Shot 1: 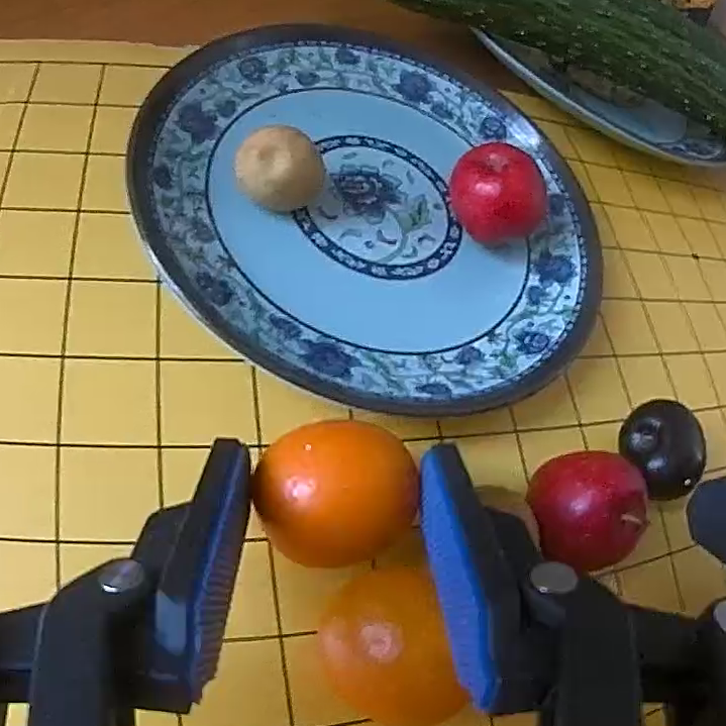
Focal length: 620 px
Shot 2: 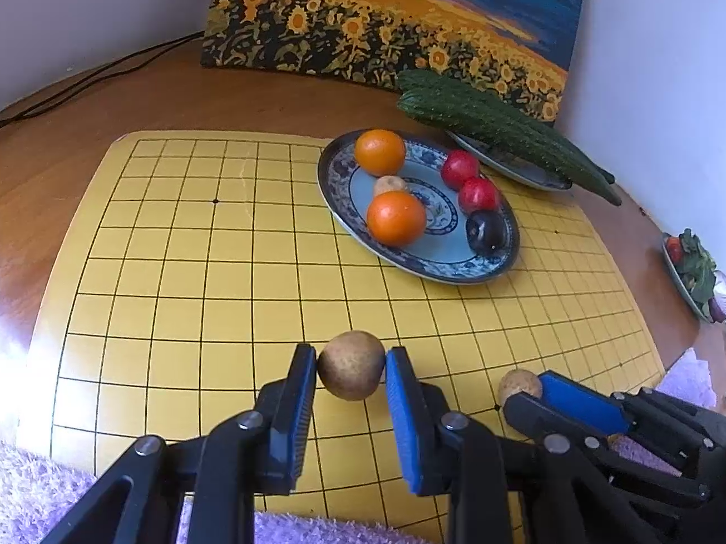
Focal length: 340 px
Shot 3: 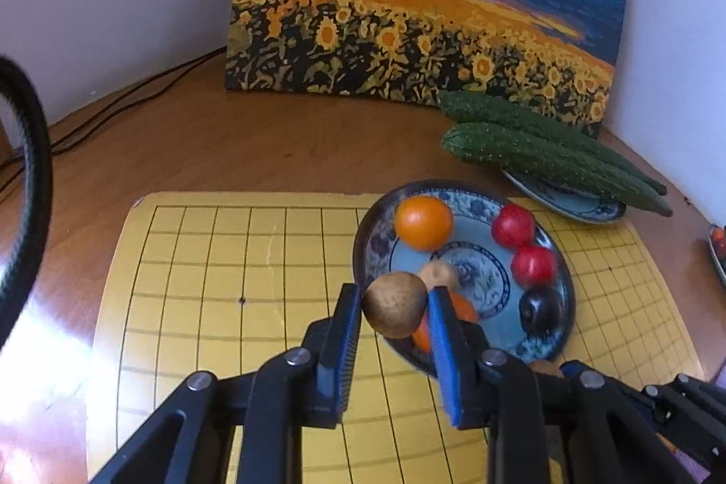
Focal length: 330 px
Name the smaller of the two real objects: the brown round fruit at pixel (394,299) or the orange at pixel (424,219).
The brown round fruit.
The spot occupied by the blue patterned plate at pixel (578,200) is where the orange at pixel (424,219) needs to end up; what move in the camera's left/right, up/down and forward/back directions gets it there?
Right: 163mm, up: 14mm and forward: 96mm.
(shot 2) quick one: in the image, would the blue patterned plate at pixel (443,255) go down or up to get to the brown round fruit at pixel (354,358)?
Down.
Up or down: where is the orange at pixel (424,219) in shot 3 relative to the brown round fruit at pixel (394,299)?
Up.
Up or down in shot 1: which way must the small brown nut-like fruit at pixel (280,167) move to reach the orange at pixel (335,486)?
Down.
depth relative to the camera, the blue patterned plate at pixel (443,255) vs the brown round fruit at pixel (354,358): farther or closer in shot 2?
Farther.
